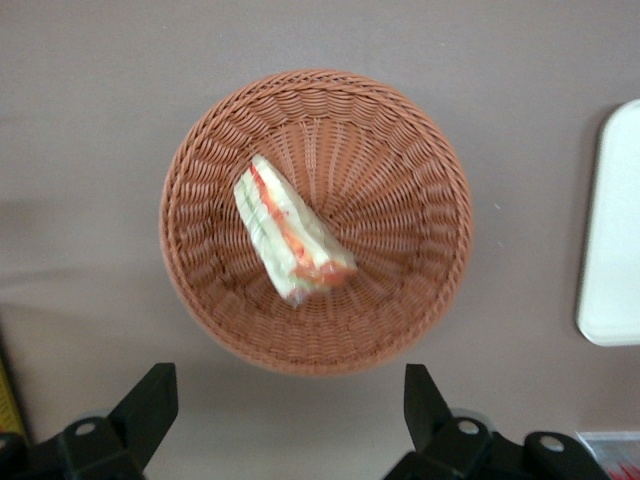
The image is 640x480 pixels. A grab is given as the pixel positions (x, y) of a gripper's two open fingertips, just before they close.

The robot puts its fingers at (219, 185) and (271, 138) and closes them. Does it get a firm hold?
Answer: No

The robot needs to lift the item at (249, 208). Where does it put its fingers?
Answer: [[269, 287], [322, 223]]

